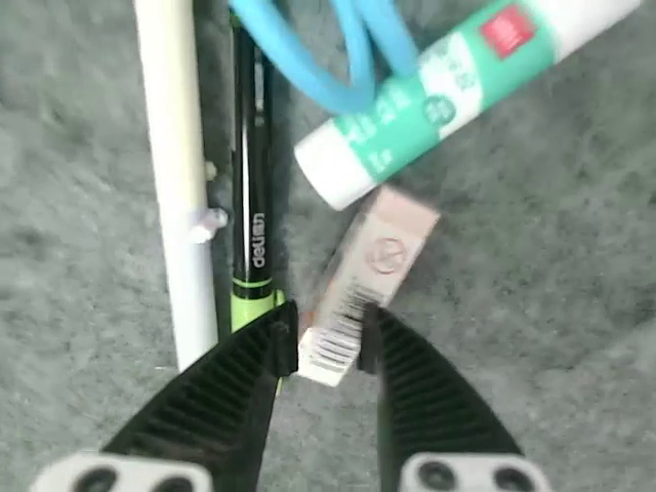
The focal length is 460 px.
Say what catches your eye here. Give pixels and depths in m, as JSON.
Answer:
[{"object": "green-and-white glue stick", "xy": [451, 86], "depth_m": 0.108}, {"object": "small eraser", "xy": [374, 261], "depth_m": 0.121}, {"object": "white pen", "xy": [176, 185], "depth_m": 0.122}, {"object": "marker", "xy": [251, 205], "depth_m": 0.125}]

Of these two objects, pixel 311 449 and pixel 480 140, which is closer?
pixel 480 140

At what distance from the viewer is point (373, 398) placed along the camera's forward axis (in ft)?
0.506

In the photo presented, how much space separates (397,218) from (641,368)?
3.92 inches

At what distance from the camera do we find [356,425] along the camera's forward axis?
15.8cm

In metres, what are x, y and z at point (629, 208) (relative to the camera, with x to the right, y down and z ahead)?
(0.083, -0.011, 0.132)

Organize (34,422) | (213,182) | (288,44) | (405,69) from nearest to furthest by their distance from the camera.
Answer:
(288,44)
(405,69)
(213,182)
(34,422)

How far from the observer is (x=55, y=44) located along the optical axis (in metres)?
0.118

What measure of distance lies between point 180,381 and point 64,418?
93mm

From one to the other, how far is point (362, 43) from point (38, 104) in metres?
0.087

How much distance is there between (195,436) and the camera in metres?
0.085

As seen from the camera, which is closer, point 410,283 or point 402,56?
point 402,56

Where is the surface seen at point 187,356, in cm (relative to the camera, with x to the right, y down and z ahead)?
(-4.6, 3.3, 14.0)

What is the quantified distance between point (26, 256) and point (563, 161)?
158 mm

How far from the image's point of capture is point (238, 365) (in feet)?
0.344

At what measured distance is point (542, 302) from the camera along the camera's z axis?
0.464 feet

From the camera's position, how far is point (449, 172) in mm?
129

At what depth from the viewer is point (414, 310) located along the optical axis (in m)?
0.143
